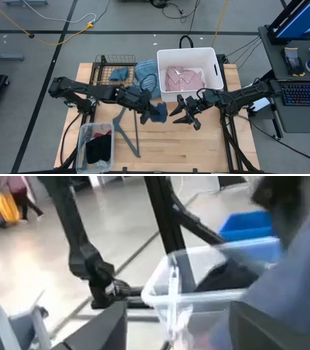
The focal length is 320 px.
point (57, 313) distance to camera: 11 ft
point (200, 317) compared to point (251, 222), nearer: point (200, 317)
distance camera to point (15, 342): 5 ft
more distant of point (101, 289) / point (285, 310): point (101, 289)
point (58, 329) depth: 10 ft
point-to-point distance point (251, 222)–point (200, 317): 8 ft
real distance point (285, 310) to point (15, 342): 5 ft
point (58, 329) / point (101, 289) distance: 8 ft
